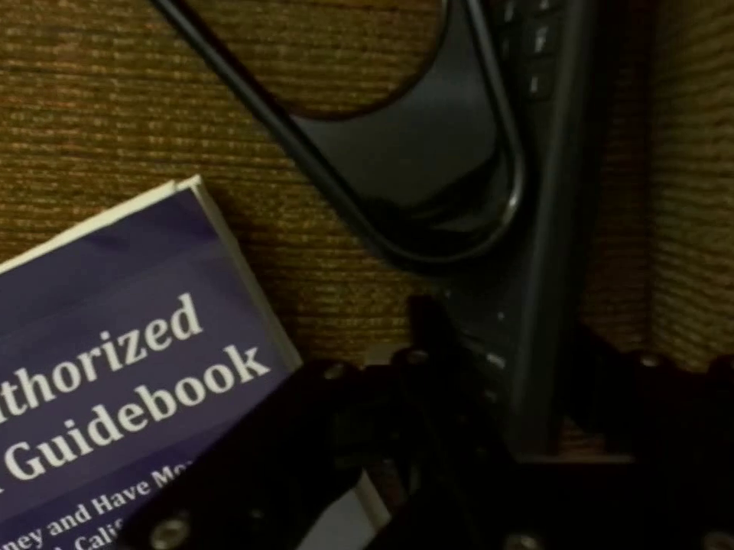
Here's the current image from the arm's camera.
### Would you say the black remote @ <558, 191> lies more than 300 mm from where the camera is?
no

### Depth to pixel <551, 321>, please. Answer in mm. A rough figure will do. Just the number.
123

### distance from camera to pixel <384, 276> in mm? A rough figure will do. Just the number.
164

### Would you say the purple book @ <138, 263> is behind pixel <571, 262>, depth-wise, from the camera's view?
yes

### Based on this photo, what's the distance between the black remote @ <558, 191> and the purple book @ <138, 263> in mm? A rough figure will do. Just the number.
102

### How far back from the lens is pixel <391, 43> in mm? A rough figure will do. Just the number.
151

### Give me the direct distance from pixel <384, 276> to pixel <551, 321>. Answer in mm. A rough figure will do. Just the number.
56

